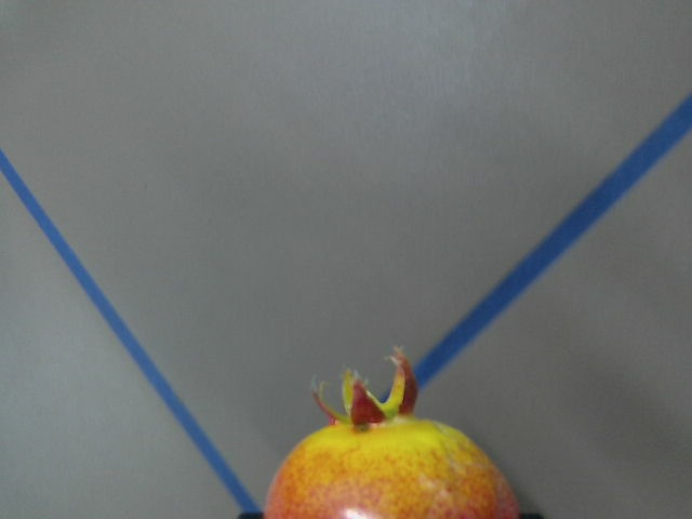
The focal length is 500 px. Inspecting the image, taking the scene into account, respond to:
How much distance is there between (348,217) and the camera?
0.250 metres

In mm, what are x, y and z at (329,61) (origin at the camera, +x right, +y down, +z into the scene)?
(-9, -100, 253)

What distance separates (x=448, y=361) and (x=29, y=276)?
283 mm

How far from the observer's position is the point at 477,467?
0.504 ft

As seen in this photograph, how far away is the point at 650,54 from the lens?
201mm

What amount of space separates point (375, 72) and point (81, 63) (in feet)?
0.659

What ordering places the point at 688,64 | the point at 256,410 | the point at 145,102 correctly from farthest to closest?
the point at 145,102
the point at 256,410
the point at 688,64

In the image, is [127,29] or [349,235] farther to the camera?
[127,29]

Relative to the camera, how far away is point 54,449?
0.325 metres

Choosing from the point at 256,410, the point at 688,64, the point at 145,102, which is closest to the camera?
the point at 688,64

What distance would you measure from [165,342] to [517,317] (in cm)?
19.6

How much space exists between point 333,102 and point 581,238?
134 millimetres

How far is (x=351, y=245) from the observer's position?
249 millimetres

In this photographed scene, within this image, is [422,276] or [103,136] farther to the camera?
[103,136]

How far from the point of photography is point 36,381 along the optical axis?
1.089 ft

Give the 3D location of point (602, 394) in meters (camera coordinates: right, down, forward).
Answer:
(0.107, 0.057, 0.207)

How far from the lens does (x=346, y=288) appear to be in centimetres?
25.0

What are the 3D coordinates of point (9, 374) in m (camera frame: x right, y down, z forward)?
(-0.232, 0.081, 0.342)

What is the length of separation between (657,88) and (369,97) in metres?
0.123

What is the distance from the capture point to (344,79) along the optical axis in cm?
25.0

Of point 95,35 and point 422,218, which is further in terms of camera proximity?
point 95,35

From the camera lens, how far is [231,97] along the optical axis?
0.904 feet

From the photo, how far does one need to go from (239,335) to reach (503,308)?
0.140 m
